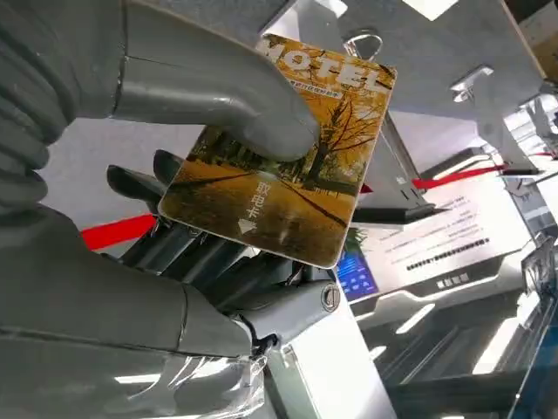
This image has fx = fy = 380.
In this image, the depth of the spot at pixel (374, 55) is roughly 227 cm.
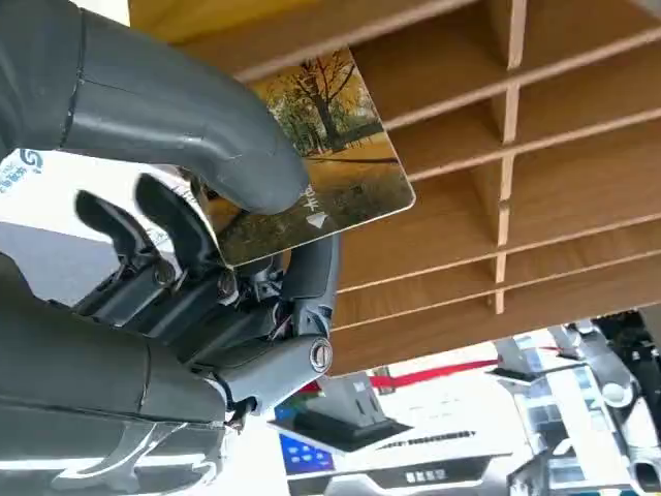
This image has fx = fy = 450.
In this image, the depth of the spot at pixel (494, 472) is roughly 700 cm.
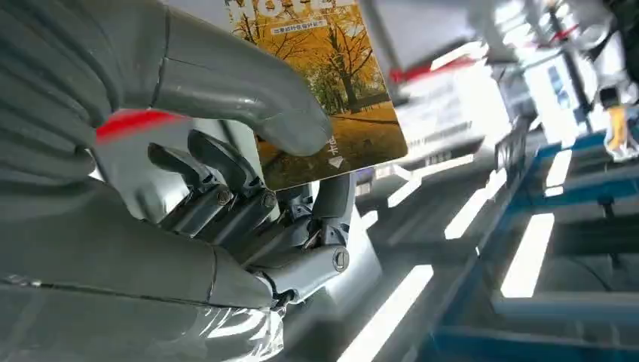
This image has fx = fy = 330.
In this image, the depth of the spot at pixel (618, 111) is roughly 151 cm.
